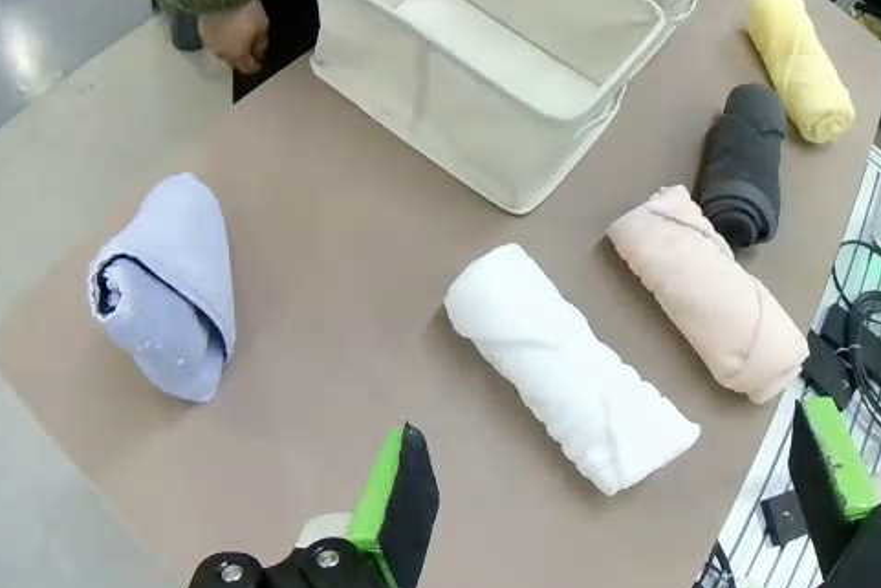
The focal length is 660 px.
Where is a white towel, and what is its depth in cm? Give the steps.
Position in the image: (610, 422)
Endpoints: (464, 271), (658, 468)
Apparent span = √((658 - 464)² + (468 - 271)²) = 276 px
Actual span ≈ 20.8 cm
Depth = focal length × actual span / apparent span = 660 × 20.8 / 276 = 49.7 cm
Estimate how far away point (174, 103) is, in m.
1.533
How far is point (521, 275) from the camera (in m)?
0.506
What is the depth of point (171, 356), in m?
0.361
